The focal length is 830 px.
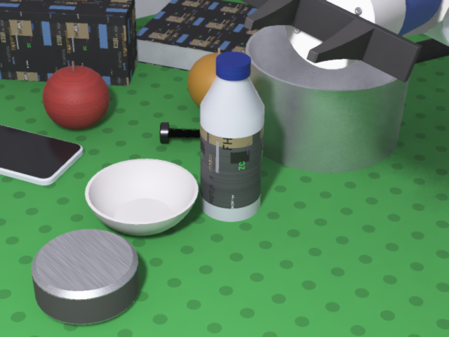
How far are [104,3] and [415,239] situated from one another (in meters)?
0.455

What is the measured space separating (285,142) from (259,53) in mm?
123

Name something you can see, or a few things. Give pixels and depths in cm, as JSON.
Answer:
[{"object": "can", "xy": [85, 276], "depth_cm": 64.4}, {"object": "bowl", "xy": [142, 195], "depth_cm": 78.5}]

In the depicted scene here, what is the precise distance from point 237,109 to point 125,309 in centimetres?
19.1

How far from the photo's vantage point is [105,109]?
0.879 metres

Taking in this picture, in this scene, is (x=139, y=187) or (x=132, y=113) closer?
(x=139, y=187)

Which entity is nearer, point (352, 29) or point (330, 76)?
point (352, 29)

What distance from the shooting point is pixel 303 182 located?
0.817 metres

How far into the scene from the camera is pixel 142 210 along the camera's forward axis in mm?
767

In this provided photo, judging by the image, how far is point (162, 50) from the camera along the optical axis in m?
1.010

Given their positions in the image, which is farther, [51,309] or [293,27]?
[51,309]

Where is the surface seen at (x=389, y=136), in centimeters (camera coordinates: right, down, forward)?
(16.8, -3.2, 83.9)

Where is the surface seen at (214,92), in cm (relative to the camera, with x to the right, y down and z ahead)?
(-0.9, -6.5, 70.8)

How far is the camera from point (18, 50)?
3.157 ft

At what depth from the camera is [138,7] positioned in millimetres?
1408

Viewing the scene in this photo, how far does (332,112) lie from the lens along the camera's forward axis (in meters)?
0.790

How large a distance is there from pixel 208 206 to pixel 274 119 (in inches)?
4.72

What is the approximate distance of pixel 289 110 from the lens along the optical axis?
2.631 feet
